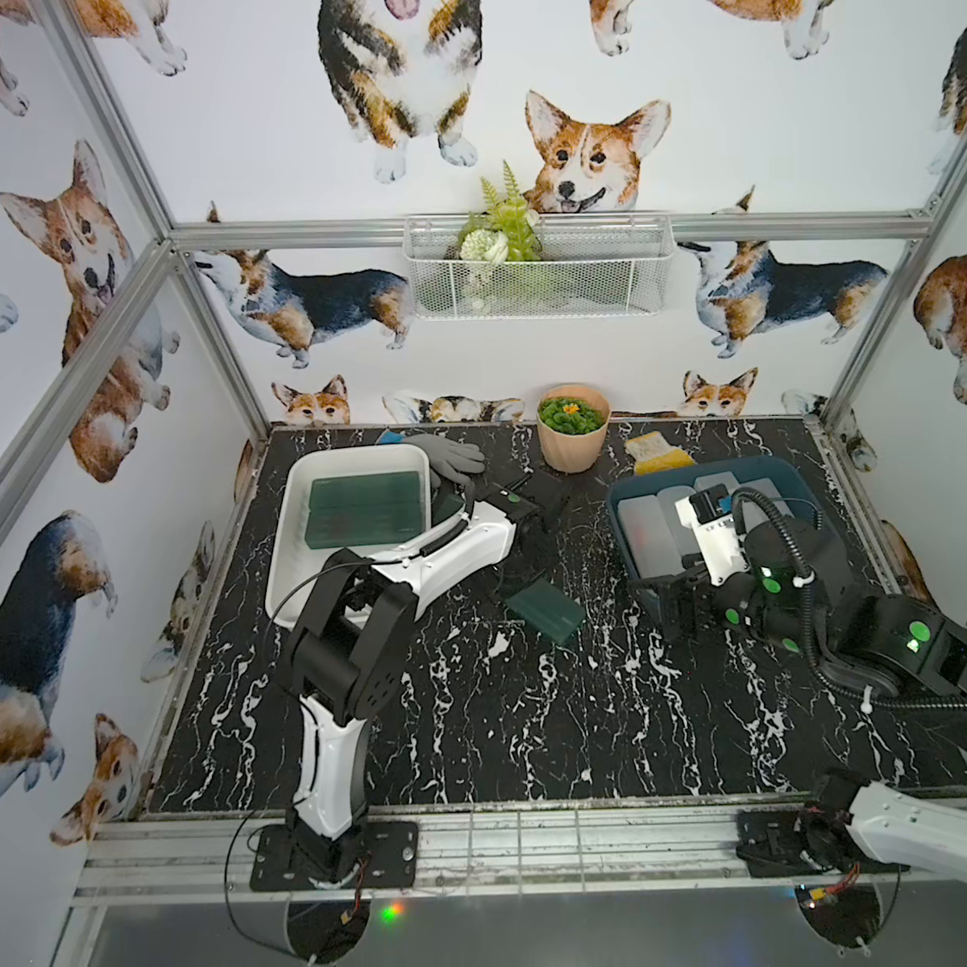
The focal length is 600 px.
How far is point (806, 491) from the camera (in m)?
1.032
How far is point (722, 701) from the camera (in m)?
0.881
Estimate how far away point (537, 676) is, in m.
0.903
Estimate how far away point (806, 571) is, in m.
0.461
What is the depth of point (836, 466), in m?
1.195
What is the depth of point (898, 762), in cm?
82.5
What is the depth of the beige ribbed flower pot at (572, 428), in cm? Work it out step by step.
Real size ~ 12.5 cm
Edge pixels: (537, 428), (607, 428)
Size in pixels = 607 - 537 = 70 px
Depth = focal length * real size / size in pixels = 600 * 12.5 / 70 = 107.1 cm
